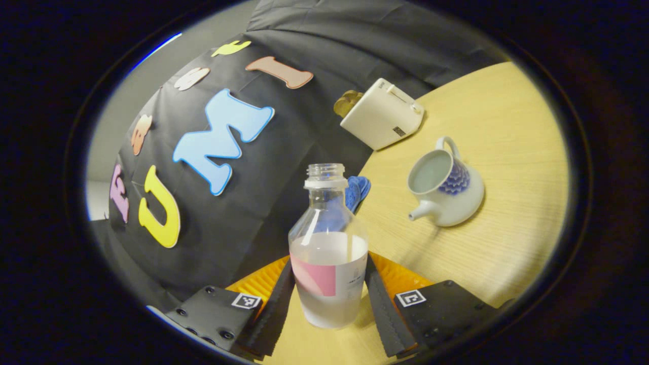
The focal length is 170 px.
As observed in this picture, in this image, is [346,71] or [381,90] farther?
[346,71]

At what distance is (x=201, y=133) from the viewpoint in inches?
17.05

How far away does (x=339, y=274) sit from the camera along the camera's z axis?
9.5 cm

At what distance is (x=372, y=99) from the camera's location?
0.996 feet

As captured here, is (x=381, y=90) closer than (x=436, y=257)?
No

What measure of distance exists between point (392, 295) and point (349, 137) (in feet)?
1.771

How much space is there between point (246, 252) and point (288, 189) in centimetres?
30.6

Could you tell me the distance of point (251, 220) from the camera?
1.586 ft

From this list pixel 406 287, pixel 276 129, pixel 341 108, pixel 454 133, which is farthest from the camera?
pixel 276 129

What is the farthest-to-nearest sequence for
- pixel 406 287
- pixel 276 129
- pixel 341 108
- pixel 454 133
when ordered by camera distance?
pixel 276 129 → pixel 341 108 → pixel 454 133 → pixel 406 287

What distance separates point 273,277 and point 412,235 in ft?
0.670

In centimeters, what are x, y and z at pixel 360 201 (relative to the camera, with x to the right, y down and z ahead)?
(9.4, 5.0, 43.8)

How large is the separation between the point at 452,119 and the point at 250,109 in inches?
23.49

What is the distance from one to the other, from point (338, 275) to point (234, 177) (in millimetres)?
494

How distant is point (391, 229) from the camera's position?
0.872 feet

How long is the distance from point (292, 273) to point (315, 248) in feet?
0.147

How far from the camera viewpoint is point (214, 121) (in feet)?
1.443

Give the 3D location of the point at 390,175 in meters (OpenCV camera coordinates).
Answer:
(0.162, -0.029, 0.390)

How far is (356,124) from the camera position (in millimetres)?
427

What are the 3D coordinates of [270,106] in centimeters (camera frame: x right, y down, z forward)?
(-19.6, -31.1, 48.0)

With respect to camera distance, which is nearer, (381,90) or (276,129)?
(381,90)

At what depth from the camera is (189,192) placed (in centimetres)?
43.8

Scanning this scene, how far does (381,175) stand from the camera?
0.432 meters
